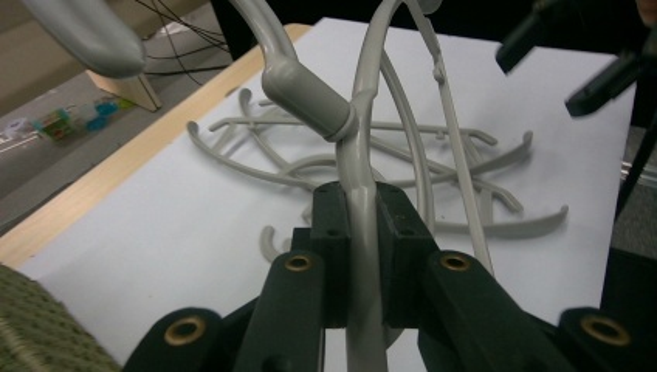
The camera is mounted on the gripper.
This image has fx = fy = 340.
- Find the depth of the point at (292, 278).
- about 7 centimeters
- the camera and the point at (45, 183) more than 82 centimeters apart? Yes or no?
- yes
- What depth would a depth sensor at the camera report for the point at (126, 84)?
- about 171 centimeters
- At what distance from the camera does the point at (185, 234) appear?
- about 36 centimeters
